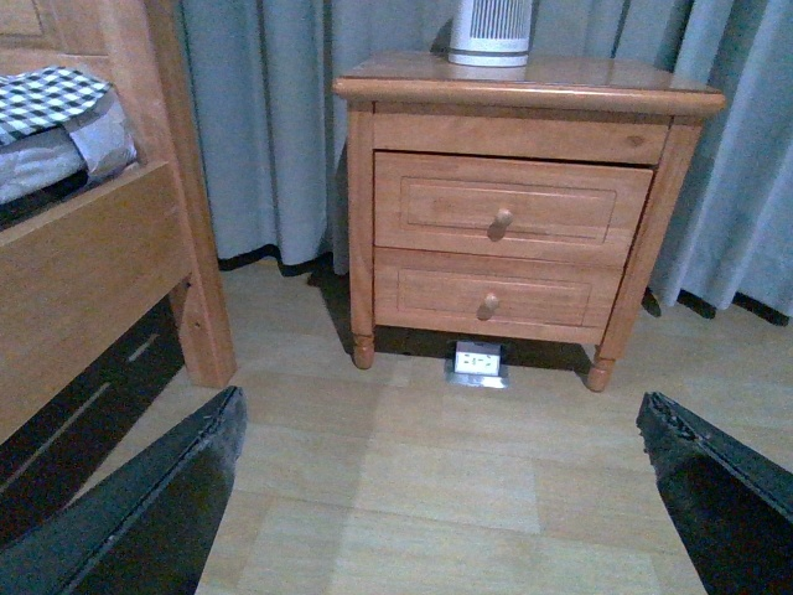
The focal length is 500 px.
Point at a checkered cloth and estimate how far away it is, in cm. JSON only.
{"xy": [40, 99], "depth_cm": 52.2}
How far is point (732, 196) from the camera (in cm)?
95.4
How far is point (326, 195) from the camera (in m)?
1.108
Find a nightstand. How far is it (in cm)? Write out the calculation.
Pixel: (513, 191)
Edges: (349, 200), (665, 231)
Span in the image = √((665 − 349)² + (231 − 200)²) = 318 px
Actual span ≈ 44.8 cm
Distance = focal length × actual span / span in the image = 500 × 44.8 / 318 = 70.4 cm
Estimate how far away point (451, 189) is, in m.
0.710
